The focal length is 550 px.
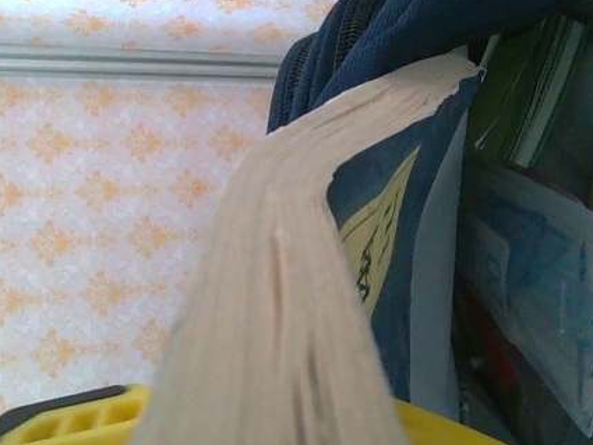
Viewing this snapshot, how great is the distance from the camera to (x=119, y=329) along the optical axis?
73.8 centimetres

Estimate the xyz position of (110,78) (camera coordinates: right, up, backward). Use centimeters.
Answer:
(-27.3, 21.2, -81.5)

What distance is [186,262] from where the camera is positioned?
0.78 meters

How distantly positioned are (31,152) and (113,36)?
0.644 feet

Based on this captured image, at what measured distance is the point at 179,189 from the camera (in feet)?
2.64

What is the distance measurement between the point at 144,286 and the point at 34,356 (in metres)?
0.16

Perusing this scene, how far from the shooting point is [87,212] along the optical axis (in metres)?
0.76

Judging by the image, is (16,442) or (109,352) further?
(109,352)

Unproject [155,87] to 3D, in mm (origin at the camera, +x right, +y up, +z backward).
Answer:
(-212, 205, -831)

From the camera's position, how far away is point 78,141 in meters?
0.78

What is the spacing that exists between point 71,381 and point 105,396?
605 mm

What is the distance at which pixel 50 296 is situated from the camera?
2.380ft

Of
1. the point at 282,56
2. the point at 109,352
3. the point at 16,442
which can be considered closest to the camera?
the point at 16,442

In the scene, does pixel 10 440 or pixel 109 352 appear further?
pixel 109 352

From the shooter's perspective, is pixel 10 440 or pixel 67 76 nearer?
pixel 10 440

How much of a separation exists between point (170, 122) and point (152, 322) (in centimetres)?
29.6

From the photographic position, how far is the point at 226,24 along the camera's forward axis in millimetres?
769

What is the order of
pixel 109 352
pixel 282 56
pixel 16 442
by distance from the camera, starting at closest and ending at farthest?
pixel 16 442 → pixel 109 352 → pixel 282 56

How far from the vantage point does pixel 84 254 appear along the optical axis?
0.75 m

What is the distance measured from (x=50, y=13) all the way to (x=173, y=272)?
0.37 meters

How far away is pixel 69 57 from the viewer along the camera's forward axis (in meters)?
0.78

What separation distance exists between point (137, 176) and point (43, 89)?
0.18 m

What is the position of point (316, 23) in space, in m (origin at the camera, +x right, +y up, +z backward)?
(0.029, 0.290, -0.785)
